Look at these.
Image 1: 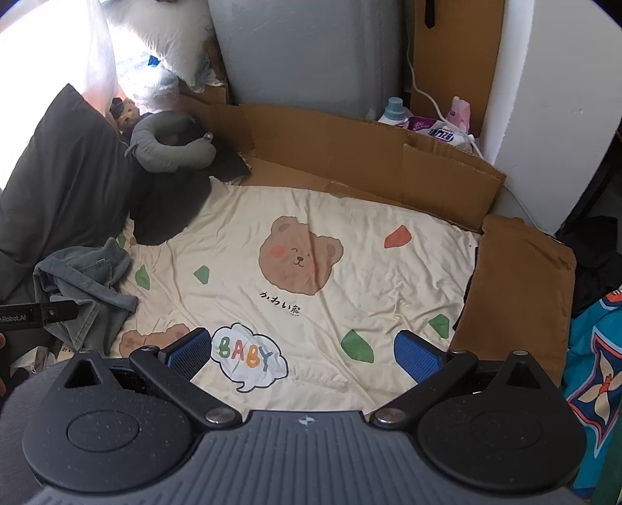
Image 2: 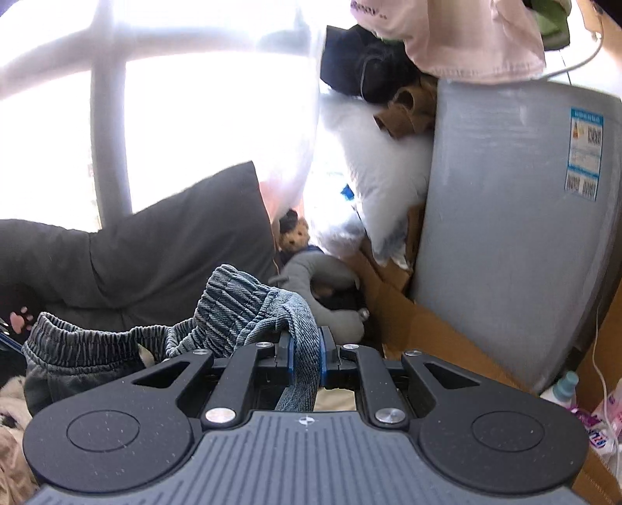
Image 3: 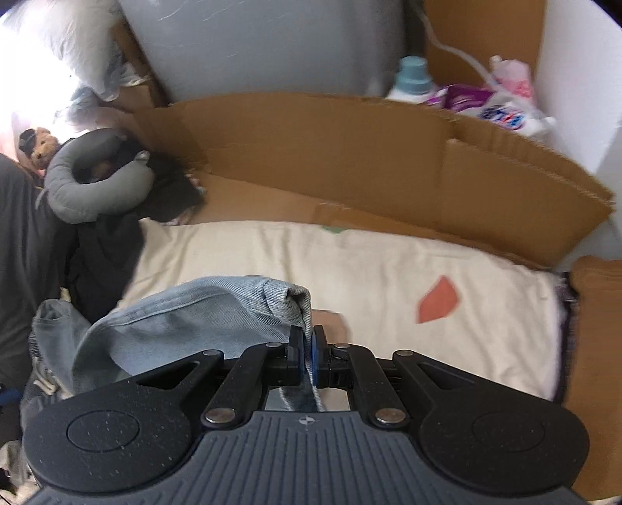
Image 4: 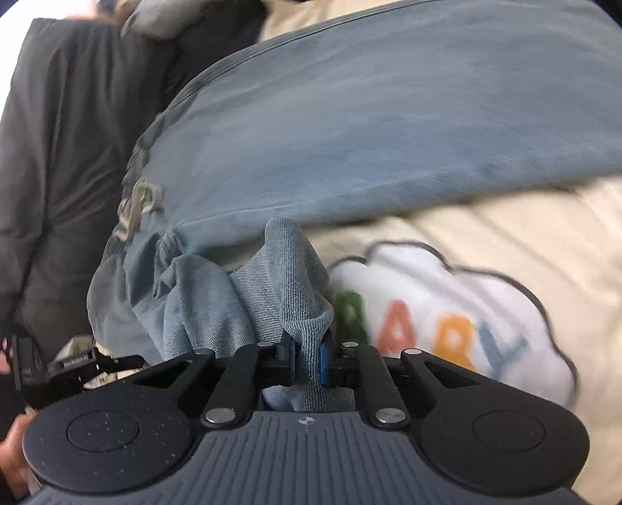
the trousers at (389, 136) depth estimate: 192 mm.
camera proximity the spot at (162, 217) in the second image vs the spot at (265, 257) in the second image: The spot at (162, 217) in the second image.
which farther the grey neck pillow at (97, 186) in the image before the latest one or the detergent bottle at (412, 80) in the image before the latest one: The grey neck pillow.
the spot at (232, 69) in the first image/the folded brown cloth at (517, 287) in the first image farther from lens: The spot at (232, 69) in the first image.
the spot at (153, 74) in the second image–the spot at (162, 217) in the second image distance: 400 mm.
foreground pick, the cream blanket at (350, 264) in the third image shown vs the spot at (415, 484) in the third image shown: The spot at (415, 484) in the third image shown.
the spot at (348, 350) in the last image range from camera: 102 mm.
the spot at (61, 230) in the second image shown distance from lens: 575 mm.
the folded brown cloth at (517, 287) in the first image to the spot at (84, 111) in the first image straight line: 1168 mm.
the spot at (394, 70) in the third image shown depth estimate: 375 mm.
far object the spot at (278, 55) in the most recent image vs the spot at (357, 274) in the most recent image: The spot at (278, 55) in the most recent image.
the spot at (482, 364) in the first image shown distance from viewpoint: 82 mm.
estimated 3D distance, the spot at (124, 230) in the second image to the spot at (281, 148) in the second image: 485 mm.
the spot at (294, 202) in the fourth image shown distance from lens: 226 mm.
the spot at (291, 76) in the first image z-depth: 635 mm.
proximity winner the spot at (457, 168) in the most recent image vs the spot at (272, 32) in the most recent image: The spot at (457, 168) in the most recent image.
